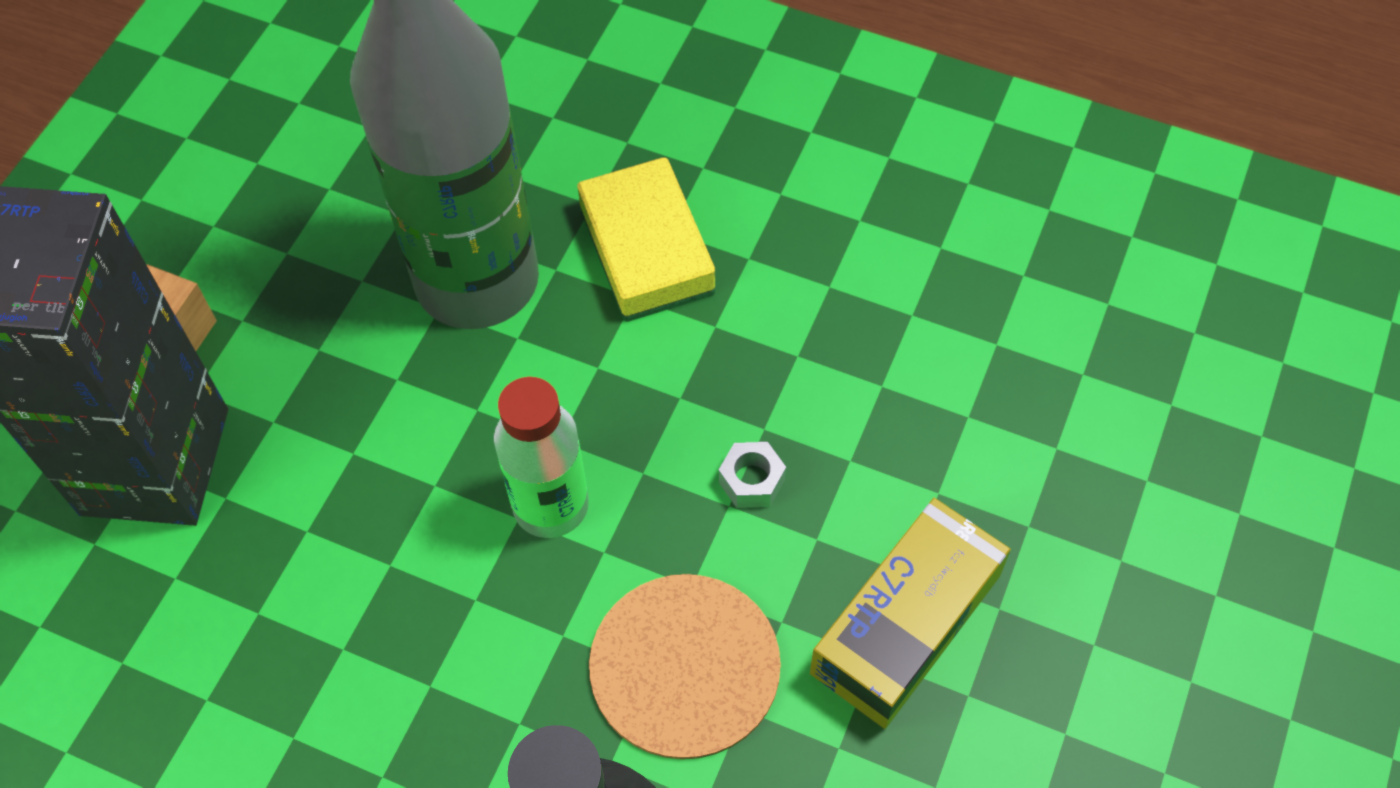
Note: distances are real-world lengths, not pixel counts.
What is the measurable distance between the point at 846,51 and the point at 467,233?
0.320 meters

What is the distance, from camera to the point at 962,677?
83.4 cm

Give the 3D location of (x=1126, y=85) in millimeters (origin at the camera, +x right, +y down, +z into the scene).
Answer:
(493, -357, 1836)

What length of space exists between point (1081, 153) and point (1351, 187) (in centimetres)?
16.6

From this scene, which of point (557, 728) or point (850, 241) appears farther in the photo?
point (850, 241)

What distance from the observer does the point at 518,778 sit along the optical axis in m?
0.507

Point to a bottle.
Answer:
(540, 459)

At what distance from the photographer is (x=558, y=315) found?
94.6 centimetres

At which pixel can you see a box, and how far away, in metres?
(908, 612), 0.810 metres

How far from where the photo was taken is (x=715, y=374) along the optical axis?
925 millimetres

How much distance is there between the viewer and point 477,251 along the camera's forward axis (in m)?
0.875

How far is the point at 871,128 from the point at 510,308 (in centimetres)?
26.2

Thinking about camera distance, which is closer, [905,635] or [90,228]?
[90,228]

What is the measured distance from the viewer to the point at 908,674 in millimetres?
794

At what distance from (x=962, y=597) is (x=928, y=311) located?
0.659 ft

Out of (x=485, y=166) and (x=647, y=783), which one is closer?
(x=647, y=783)

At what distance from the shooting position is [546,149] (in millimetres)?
1006

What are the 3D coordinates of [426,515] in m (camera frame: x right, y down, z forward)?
(-0.152, 0.068, 0.883)

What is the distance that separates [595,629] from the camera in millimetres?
849
